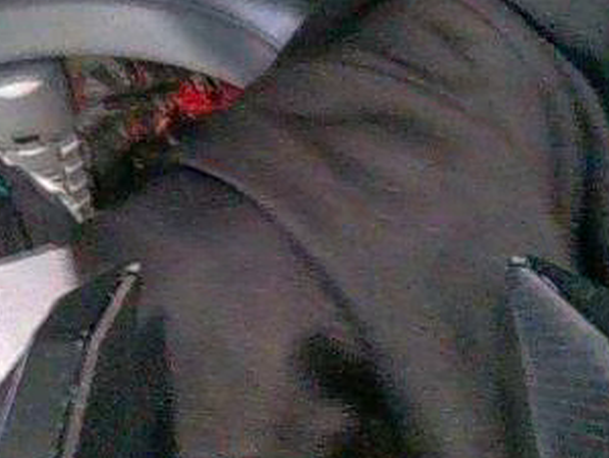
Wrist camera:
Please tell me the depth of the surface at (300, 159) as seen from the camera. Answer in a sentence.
The depth of the surface at (300, 159) is 14.0 centimetres.

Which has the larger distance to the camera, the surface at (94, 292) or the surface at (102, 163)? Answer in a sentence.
Between the surface at (94, 292) and the surface at (102, 163), the object deeper in the scene is the surface at (102, 163).

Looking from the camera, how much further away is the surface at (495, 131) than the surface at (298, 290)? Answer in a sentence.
The depth of the surface at (495, 131) minus the depth of the surface at (298, 290) comes out to 3.0 centimetres.

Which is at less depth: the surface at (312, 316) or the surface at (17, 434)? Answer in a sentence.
In the depth comparison of the surface at (312, 316) and the surface at (17, 434), the closer one is the surface at (17, 434).

